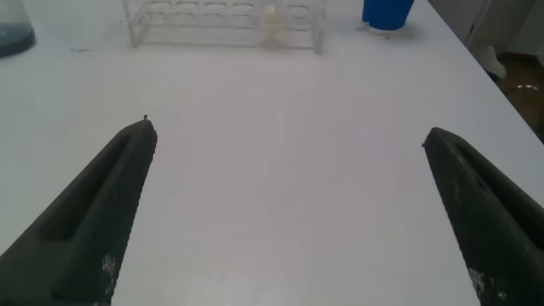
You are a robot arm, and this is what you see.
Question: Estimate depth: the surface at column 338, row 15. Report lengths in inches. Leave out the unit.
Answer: 20.7

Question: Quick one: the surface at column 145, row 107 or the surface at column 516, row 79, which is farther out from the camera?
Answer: surface at column 516, row 79

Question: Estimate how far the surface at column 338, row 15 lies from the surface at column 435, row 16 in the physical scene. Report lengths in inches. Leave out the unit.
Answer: 5.9

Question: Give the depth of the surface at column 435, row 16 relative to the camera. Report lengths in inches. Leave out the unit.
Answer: 21.2

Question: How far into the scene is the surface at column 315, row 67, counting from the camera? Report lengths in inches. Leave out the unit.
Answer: 16.5

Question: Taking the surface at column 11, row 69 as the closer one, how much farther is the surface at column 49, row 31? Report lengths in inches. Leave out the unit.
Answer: 2.6

